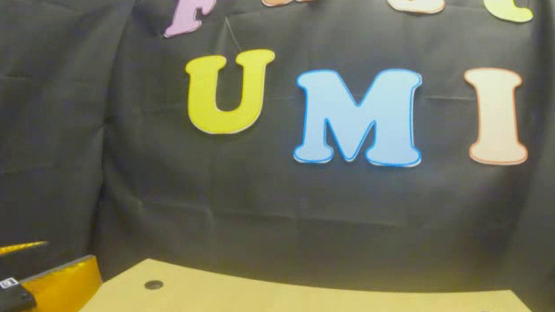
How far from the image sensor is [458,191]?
25.72 inches

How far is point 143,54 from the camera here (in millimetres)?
1078

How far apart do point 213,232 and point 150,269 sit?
0.842 ft

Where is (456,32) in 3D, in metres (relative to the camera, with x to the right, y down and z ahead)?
(0.533, -0.486, 0.711)

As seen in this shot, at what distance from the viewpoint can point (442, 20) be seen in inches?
28.83

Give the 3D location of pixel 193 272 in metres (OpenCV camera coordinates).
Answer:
(-0.262, 0.370, 0.753)

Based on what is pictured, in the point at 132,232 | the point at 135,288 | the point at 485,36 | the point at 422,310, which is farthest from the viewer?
the point at 132,232

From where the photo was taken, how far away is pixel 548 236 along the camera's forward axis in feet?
1.733

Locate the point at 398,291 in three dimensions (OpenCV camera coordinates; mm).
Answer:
(341, 441, 688)

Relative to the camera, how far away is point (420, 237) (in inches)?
26.96

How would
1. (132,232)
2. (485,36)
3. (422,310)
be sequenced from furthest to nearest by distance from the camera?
(132,232), (485,36), (422,310)

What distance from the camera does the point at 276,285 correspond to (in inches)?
27.74

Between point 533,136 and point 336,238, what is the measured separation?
27.29 inches

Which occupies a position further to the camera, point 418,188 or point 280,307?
point 418,188

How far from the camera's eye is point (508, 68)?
63.6cm

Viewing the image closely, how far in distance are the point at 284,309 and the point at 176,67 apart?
1001 mm

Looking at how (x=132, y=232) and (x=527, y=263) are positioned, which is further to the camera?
(x=132, y=232)

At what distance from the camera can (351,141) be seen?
0.782 meters

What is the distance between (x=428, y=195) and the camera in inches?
27.00

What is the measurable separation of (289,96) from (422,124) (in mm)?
400

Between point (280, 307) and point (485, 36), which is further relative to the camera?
point (485, 36)

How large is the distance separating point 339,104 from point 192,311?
2.380 feet

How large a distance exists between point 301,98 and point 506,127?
60.8 cm
